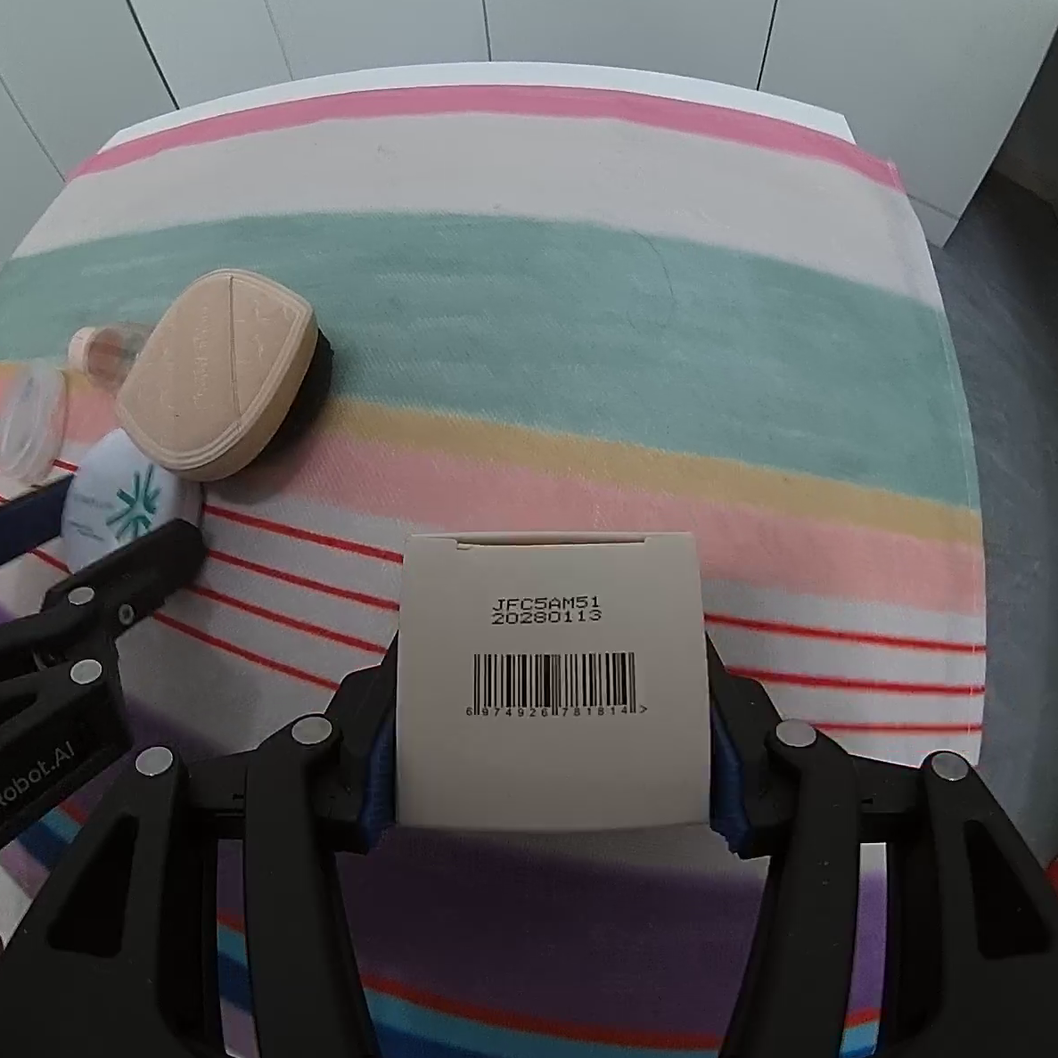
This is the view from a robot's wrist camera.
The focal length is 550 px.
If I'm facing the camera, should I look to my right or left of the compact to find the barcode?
left

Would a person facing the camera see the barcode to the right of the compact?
no

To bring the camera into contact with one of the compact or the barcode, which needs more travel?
the compact

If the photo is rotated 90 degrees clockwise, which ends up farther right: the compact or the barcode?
the compact

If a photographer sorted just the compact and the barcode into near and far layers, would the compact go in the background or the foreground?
the background

